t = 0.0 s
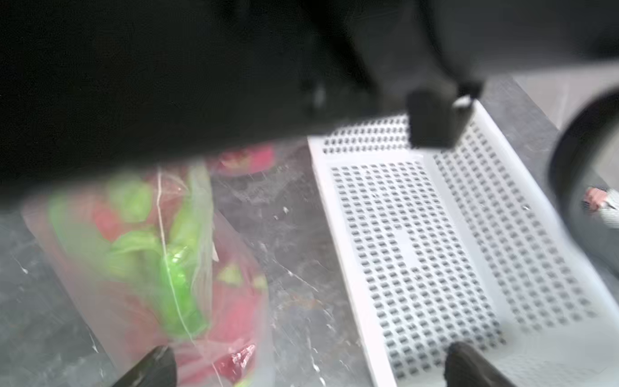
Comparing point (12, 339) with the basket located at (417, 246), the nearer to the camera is point (12, 339).
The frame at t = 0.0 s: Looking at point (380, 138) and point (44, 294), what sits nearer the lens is point (44, 294).
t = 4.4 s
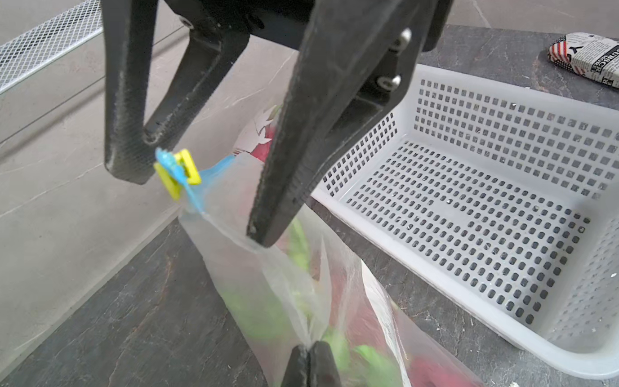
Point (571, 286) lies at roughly 0.31 metres from the camera.
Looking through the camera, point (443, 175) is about 0.45 metres away.
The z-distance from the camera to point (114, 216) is 0.50 metres.
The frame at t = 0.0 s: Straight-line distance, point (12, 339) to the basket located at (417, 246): 0.43 metres.
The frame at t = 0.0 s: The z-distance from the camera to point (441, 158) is 0.47 metres.
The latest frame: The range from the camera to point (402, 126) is 0.51 metres.
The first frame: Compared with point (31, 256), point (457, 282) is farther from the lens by 0.10 metres.
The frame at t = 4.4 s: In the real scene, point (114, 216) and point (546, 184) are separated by 0.64 metres, point to point.
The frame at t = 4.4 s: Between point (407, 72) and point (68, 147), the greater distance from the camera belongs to point (68, 147).
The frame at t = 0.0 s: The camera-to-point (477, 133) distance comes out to 0.42 metres.
